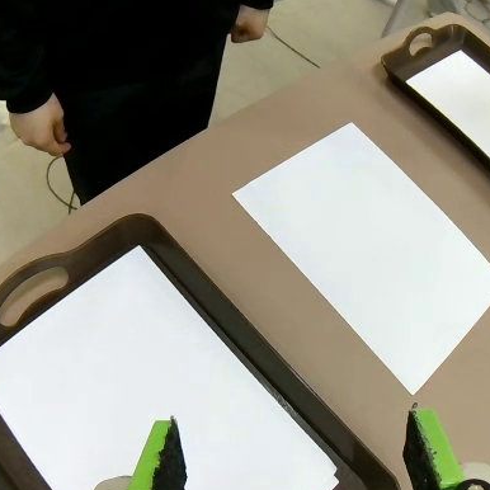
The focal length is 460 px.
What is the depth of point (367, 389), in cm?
45.7
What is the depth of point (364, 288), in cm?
49.6
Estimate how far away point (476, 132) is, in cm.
62.9
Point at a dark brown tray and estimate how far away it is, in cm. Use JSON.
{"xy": [401, 65], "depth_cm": 63.9}
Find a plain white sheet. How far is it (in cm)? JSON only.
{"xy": [401, 274], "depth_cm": 51.3}
